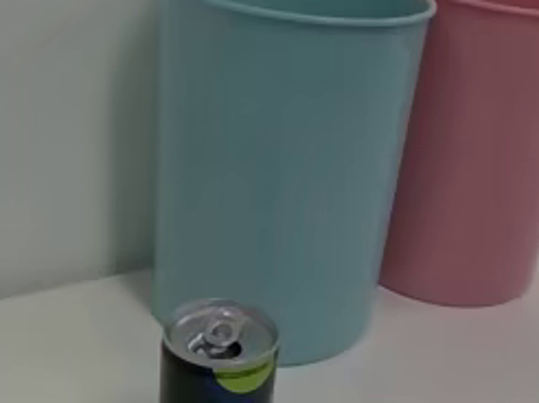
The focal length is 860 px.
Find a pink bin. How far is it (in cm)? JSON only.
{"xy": [502, 82], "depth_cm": 55.8}
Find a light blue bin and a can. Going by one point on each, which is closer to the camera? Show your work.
Light blue bin: at (279, 125), depth ≈ 46.8 cm
Can: at (218, 373), depth ≈ 36.4 cm
Compare the depths: 36.4 < 46.8
Closer to the camera: can
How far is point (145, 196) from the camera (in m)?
0.601
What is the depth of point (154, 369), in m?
0.522
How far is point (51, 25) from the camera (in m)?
0.515
